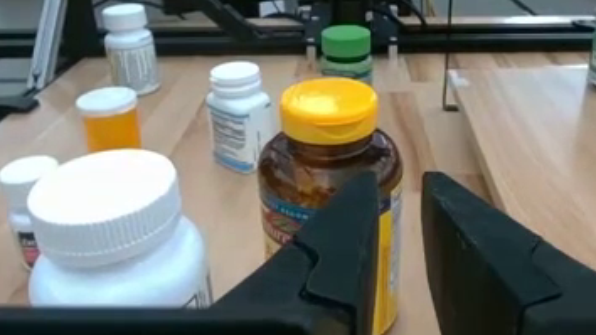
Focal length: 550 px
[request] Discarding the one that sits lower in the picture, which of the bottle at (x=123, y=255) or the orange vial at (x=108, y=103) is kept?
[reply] the orange vial
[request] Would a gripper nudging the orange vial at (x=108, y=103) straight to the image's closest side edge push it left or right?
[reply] left
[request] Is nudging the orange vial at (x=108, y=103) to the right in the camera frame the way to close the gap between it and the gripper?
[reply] yes
